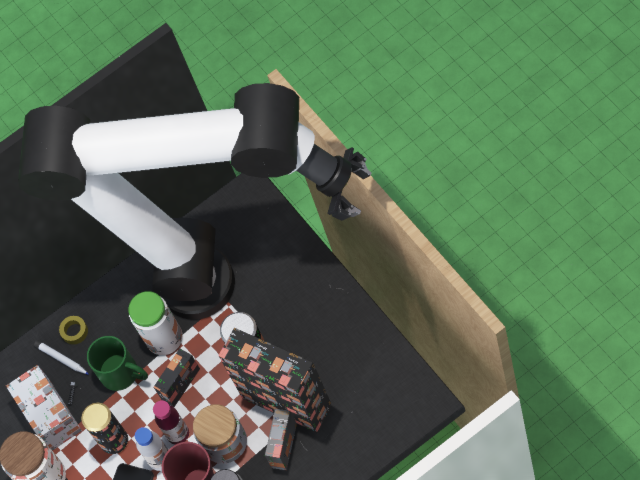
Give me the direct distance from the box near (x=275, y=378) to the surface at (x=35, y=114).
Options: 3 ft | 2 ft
2 ft
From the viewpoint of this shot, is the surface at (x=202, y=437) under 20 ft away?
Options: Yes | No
Yes
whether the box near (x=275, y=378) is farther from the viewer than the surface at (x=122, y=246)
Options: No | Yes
No
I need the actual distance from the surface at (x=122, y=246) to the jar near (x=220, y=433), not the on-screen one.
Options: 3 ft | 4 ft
3 ft
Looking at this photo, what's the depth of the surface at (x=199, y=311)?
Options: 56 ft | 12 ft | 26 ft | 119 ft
12 ft
